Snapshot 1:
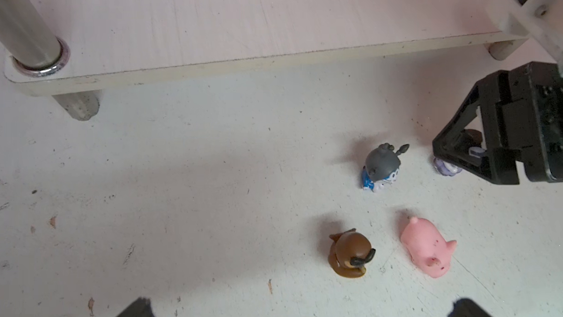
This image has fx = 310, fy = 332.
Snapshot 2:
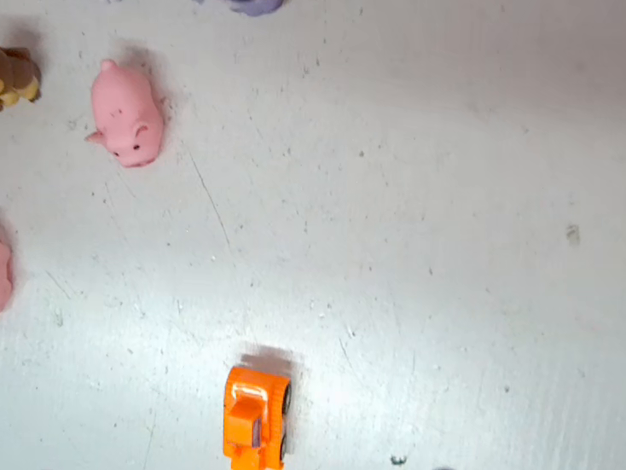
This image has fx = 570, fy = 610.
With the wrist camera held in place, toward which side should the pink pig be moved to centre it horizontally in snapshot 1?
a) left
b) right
a) left
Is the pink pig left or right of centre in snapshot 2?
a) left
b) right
a) left
